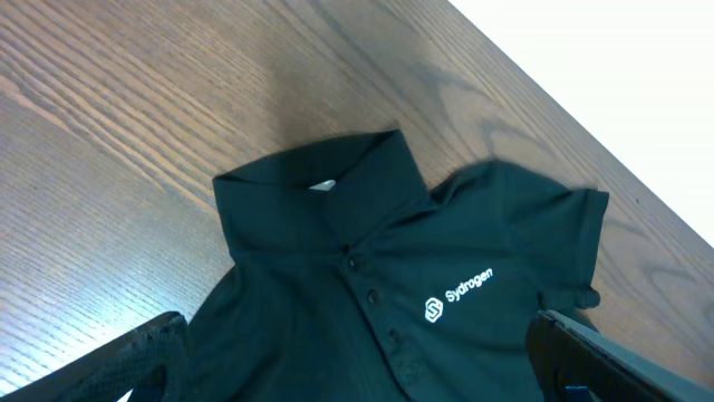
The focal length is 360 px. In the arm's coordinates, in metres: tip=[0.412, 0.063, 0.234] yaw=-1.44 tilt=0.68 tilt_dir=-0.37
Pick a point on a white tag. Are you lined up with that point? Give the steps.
White tag: pixel (324, 185)
Going straight down, the gripper lands at: (259, 272)
Offset right in the image ≈ 0.057 m
Offset up in the image ≈ 0.081 m
Image right, in the arm's axes = (cos(yaw), sin(yaw)) = (cos(-1.44), sin(-1.44)) = (0.130, -0.991)
Image up, in the arm's axes = (-sin(yaw), cos(yaw)) = (0.991, 0.130)
Move = offset right * image right + offset up * image up = 0.057 * (0.130, -0.991) + 0.081 * (0.991, 0.130) = (0.088, -0.046) m
New position = tip + move = (0.412, 0.063) + (0.088, -0.046) = (0.500, 0.017) m
Length of the move = sqrt(0.088^2 + (-0.046)^2) = 0.099 m
Lined up (within 0.02 m)? 0.099 >= 0.02, so no
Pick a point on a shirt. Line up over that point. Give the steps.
Shirt: pixel (383, 292)
Going straight down, the gripper lands at: (259, 272)
Offset right in the image ≈ 0.116 m
Offset up in the image ≈ -0.020 m
Image right, in the arm's axes = (cos(yaw), sin(yaw)) = (cos(-1.44), sin(-1.44)) = (0.130, -0.991)
Image up, in the arm's axes = (-sin(yaw), cos(yaw)) = (0.991, 0.130)
Move = offset right * image right + offset up * image up = 0.116 * (0.130, -0.991) + (-0.020) * (0.991, 0.130) = (-0.005, -0.118) m
New position = tip + move = (0.412, 0.063) + (-0.005, -0.118) = (0.407, -0.055) m
Length of the move = sqrt((-0.005)^2 + (-0.118)^2) = 0.118 m
Lined up to begin with (within 0.02 m)? 0.118 >= 0.02, so no
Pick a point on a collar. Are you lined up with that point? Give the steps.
Collar: pixel (281, 216)
Going straight down, the gripper lands at: (259, 272)
Offset right in the image ≈ 0.017 m
Offset up in the image ≈ 0.050 m
Image right, in the arm's axes = (cos(yaw), sin(yaw)) = (cos(-1.44), sin(-1.44)) = (0.130, -0.991)
Image up, in the arm's axes = (-sin(yaw), cos(yaw)) = (0.991, 0.130)
Move = offset right * image right + offset up * image up = 0.017 * (0.130, -0.991) + 0.050 * (0.991, 0.130) = (0.052, -0.010) m
New position = tip + move = (0.412, 0.063) + (0.052, -0.010) = (0.464, 0.053) m
Length of the move = sqrt(0.052^2 + (-0.010)^2) = 0.053 m
Lined up (within 0.02 m)? 0.053 >= 0.02, so no
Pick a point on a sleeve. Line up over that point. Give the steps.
Sleeve: pixel (553, 213)
Going straight down, the gripper lands at: (259, 272)
Offset right in the image ≈ 0.337 m
Offset up in the image ≈ 0.065 m
Image right, in the arm's axes = (cos(yaw), sin(yaw)) = (cos(-1.44), sin(-1.44)) = (0.130, -0.991)
Image up, in the arm's axes = (-sin(yaw), cos(yaw)) = (0.991, 0.130)
Move = offset right * image right + offset up * image up = 0.337 * (0.130, -0.991) + 0.065 * (0.991, 0.130) = (0.108, -0.326) m
New position = tip + move = (0.412, 0.063) + (0.108, -0.326) = (0.520, -0.263) m
Length of the move = sqrt(0.108^2 + (-0.326)^2) = 0.343 m
Lined up to begin with (within 0.02 m)? 0.343 >= 0.02, so no
